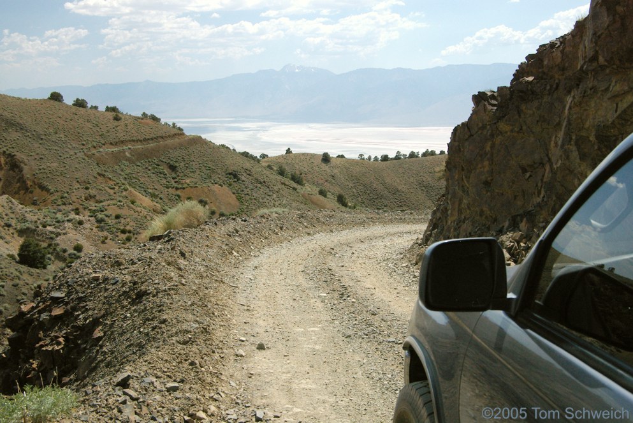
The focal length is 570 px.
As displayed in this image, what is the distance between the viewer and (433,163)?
77750mm

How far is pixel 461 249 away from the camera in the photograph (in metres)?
2.44

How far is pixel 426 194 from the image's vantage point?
69375 millimetres

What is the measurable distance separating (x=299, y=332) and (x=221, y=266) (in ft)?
17.2

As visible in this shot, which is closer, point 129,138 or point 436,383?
point 436,383

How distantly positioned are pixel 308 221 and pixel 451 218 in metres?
7.78

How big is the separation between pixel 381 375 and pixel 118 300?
5901 millimetres

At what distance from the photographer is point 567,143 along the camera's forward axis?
421 inches

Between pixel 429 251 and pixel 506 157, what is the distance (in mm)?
11632

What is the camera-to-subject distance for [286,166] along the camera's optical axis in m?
75.8

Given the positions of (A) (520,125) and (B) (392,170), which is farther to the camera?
(B) (392,170)

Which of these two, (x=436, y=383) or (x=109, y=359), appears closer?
(x=436, y=383)

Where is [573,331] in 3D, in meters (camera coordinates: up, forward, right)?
(-0.40, 1.90, 0.87)

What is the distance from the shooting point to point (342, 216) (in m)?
26.2

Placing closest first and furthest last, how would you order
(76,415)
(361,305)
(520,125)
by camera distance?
(76,415) < (361,305) < (520,125)

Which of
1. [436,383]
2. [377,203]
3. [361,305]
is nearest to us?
[436,383]

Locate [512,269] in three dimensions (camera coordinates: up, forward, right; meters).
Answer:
(-0.28, 2.77, 0.96)

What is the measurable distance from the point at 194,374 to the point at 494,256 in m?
5.40

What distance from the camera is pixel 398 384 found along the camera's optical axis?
22.1 feet

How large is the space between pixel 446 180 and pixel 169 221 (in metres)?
12.1

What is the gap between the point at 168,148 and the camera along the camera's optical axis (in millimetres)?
62938

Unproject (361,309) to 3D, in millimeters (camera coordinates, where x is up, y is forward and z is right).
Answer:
(-1752, 10156, 813)

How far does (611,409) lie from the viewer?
150 centimetres
